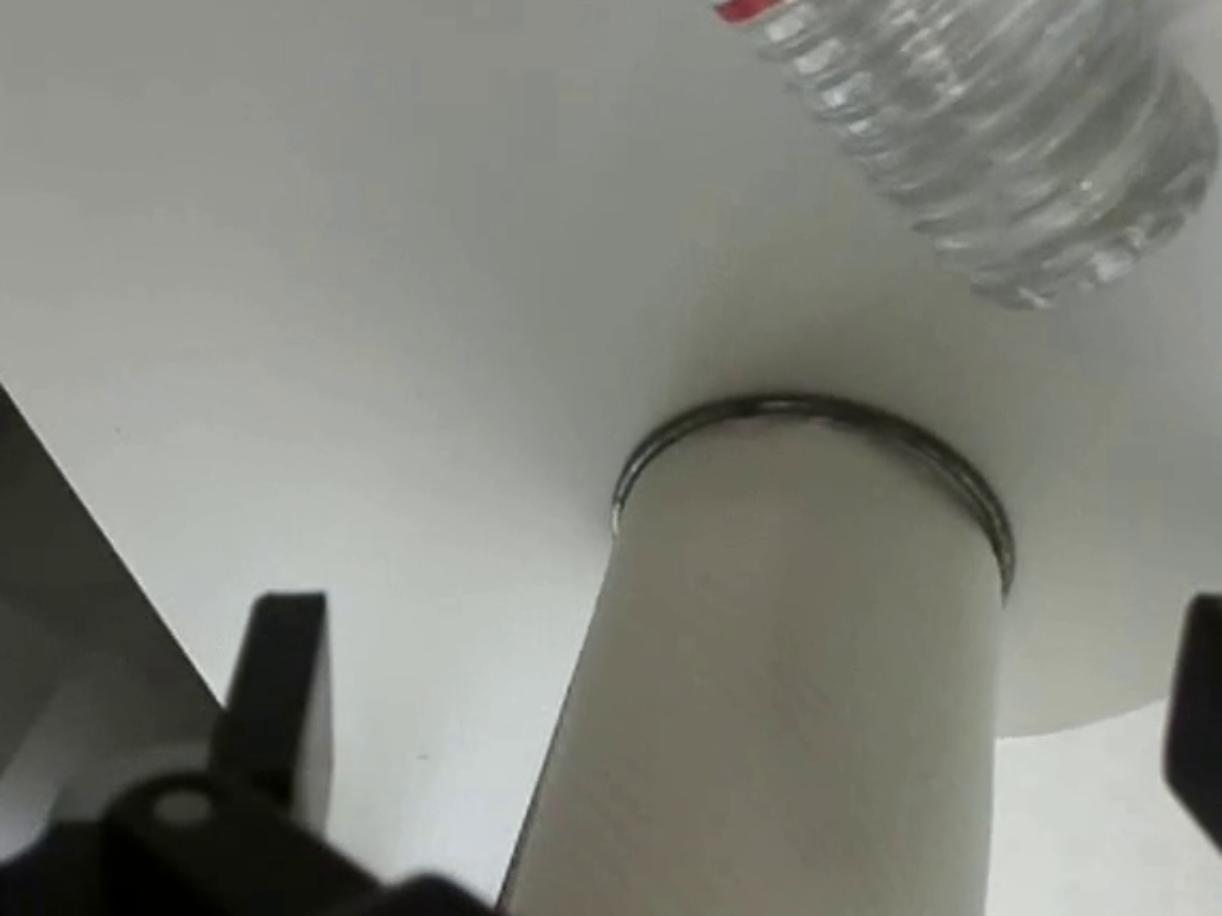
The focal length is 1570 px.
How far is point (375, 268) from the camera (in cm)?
48.8
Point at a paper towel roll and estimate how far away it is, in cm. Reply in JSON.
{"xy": [797, 743], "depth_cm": 40.0}
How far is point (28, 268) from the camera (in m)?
0.535
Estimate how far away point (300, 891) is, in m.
0.103
